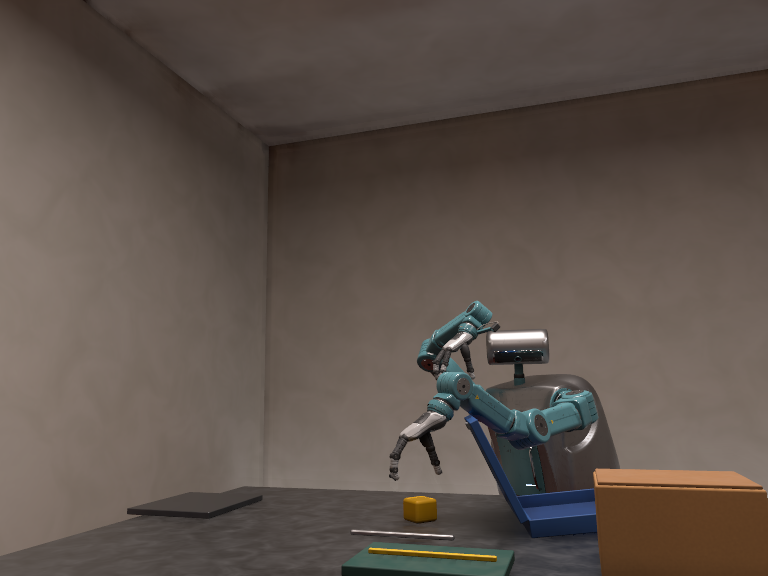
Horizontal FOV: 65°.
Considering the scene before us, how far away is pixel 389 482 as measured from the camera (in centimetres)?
562.9

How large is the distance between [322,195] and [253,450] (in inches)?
105.67

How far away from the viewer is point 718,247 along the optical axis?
509.1 cm

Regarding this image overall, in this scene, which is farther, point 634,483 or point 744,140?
point 744,140

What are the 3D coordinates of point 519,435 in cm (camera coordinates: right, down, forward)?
(34.3, 37.3, 152.0)

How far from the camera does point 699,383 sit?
4.971 meters

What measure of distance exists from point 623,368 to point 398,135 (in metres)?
3.128

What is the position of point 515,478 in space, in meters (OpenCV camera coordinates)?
(0.432, 0.626, 1.972)

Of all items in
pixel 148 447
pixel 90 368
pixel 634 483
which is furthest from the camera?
pixel 148 447

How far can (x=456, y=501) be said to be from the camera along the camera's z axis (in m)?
1.616

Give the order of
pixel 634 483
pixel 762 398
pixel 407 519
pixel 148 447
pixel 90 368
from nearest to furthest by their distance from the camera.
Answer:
pixel 634 483, pixel 407 519, pixel 90 368, pixel 148 447, pixel 762 398

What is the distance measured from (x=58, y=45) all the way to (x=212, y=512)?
367.9cm

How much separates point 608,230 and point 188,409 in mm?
3959

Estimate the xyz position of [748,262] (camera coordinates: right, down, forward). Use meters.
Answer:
(3.038, -0.213, 5.003)

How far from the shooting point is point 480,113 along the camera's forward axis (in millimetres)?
5939

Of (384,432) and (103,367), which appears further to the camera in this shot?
(384,432)

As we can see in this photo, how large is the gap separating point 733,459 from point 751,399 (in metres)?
0.503

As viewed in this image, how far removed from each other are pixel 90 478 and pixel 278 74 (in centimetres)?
346.7

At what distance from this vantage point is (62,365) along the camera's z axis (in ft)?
12.392

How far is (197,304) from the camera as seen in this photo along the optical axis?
16.987ft

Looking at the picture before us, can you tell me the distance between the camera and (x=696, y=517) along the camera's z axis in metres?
0.907

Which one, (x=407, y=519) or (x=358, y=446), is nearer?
(x=407, y=519)

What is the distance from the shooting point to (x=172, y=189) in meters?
4.956
